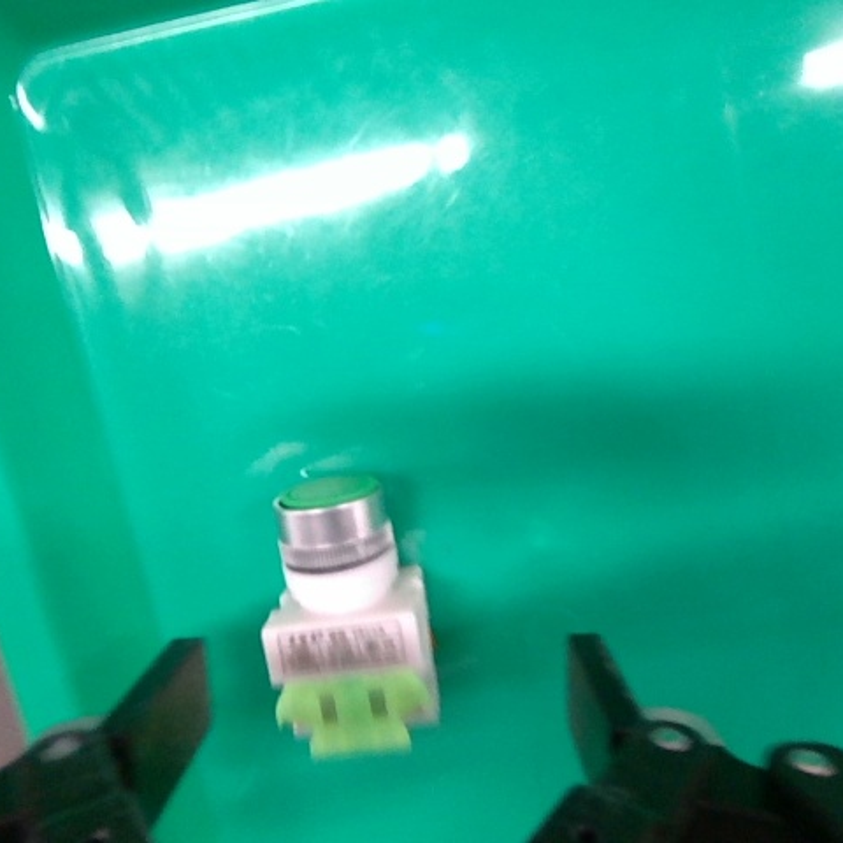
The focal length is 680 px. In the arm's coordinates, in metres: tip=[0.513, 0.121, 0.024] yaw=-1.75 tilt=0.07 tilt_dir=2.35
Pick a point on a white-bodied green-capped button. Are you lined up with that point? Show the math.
White-bodied green-capped button: at (339, 606)
Spot straight below the gripper: (389, 686)
Error right in the image ≈ -0.011 m
Error up in the image ≈ 0.021 m
Image right, in the arm's axes = (cos(yaw), sin(yaw)) = (cos(-1.75), sin(-1.75)) = (-0.178, -0.984)
Image up, in the arm's axes = (-sin(yaw), cos(yaw)) = (0.984, -0.178)
Move = error right × image right + error up × image up = -0.011 × (-0.178, -0.984) + 0.021 × (0.984, -0.178) = (0.023, 0.007) m
New position = tip + move = (0.513, 0.121) + (0.023, 0.007) = (0.536, 0.128) m
Length of the move = √(0.023² + 0.007²) = 0.024 m
Lined up (within 0.02 m)? 0.024 ≥ 0.02, so no
